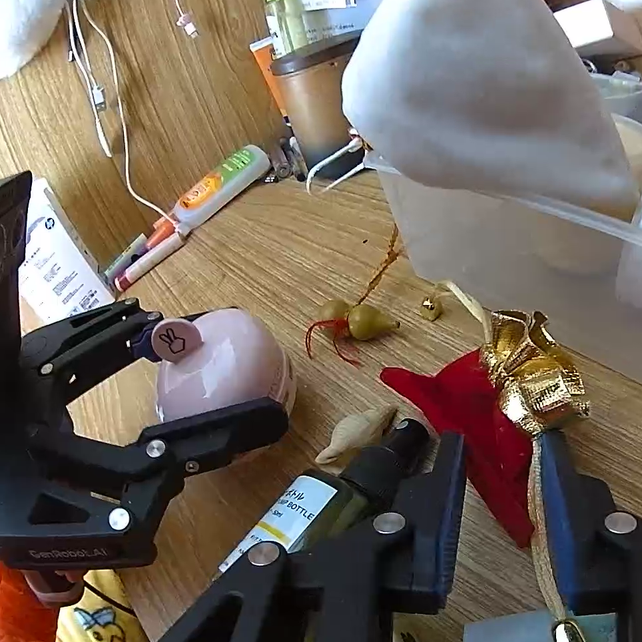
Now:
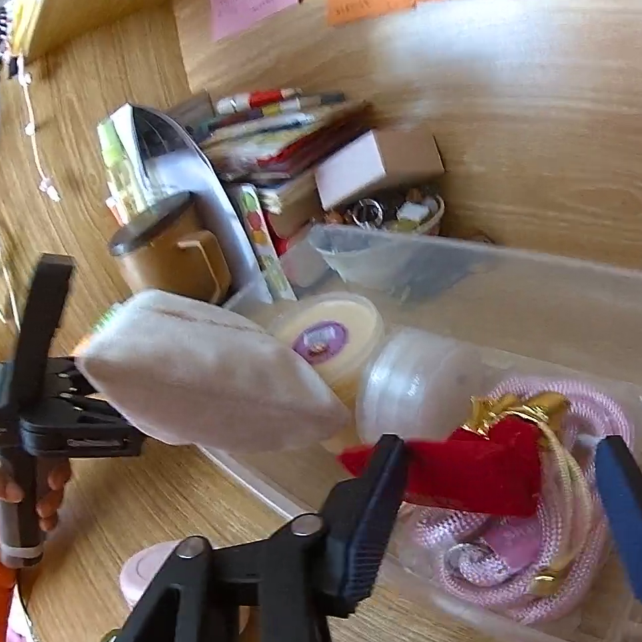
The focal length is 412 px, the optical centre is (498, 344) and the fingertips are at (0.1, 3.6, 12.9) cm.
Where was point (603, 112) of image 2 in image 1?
out of view
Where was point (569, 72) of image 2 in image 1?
out of view
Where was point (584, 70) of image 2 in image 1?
out of view
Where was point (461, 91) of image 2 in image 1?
out of view
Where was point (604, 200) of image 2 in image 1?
out of view
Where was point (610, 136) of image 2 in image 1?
out of view
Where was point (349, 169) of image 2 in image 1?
[570, 27]
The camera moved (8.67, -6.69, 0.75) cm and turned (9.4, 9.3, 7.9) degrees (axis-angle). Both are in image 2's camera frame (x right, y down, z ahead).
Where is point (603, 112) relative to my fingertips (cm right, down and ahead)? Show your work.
In image 1: out of view, so can't triangulate
Depth by eye ~ 23.9 cm
Right of the camera ~ 7.0 cm
Down from the camera ~ -15.6 cm
From the fingertips = (right, down, depth) - fingertips = (7.0, -15.6, 23.9) - (0.1, 3.6, 12.9) = (6.9, -19.2, 11.0) cm
Between the fingers? no
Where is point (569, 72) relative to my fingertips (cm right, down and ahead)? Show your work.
In image 1: out of view, so can't triangulate
Depth by eye ~ 22.8 cm
Right of the camera ~ 4.7 cm
Down from the camera ~ -18.1 cm
From the fingertips = (right, down, depth) - fingertips = (4.7, -18.1, 22.8) - (0.1, 3.6, 12.9) = (4.6, -21.7, 9.9) cm
Between the fingers? no
